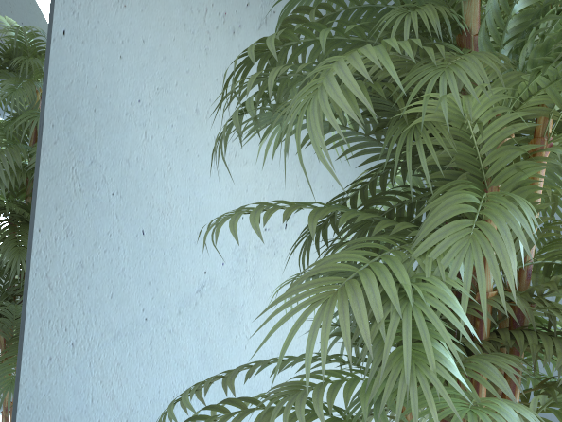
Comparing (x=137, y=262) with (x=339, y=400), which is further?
(x=339, y=400)

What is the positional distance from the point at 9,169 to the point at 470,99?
1291 mm

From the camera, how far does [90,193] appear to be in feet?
6.86

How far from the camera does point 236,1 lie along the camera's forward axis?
2.39 m

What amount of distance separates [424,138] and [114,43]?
4.00 ft

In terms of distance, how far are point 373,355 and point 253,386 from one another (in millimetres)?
1386

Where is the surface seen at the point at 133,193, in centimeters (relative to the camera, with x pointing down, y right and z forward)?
(-4, -38, 216)

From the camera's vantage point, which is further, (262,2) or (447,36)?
(262,2)

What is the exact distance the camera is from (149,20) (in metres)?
2.23

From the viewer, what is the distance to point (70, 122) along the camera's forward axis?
208cm

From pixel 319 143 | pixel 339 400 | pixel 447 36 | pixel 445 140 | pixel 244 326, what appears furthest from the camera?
pixel 339 400

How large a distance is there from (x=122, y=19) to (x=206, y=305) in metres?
0.78

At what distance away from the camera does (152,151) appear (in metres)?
2.20

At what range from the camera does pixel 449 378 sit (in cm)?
93

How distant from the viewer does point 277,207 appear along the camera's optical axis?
1180 millimetres

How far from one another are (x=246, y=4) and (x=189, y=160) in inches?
19.4

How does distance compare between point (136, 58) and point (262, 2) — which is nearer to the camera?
point (136, 58)

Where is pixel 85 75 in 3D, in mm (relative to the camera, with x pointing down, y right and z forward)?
(-337, -487, 2109)

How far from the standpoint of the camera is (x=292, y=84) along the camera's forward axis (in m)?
1.34

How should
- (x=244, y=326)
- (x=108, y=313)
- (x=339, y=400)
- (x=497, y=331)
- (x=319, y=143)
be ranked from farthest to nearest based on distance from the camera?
(x=339, y=400) → (x=244, y=326) → (x=108, y=313) → (x=497, y=331) → (x=319, y=143)

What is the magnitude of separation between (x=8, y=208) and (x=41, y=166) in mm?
128

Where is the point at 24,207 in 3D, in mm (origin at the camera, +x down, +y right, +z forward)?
(-8, -616, 2007)

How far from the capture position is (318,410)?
3.55 ft
